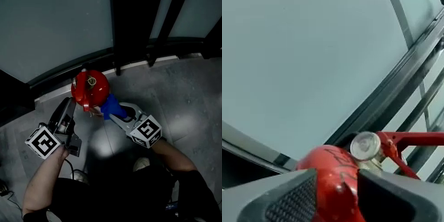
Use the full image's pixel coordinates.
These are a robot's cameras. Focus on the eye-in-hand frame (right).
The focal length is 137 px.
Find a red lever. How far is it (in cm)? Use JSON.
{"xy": [433, 140], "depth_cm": 12.0}
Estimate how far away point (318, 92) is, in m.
0.374
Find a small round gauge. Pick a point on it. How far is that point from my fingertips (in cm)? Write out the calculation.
Where the fingertips would meet: at (345, 170), depth ≈ 11.0 cm
Small round gauge: at (365, 145), depth ≈ 14.5 cm
Ahead = object depth - fingertip depth = 14.5 - 11.0 = 3.5 cm
Right of the fingertips ≈ 2.3 cm
Down from the fingertips ≈ -1.1 cm
Distance = √(ahead² + right² + down²) = √(3.5² + 2.3² + (-1.1)²) = 4.3 cm
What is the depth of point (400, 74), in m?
0.408
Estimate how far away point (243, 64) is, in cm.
25.4
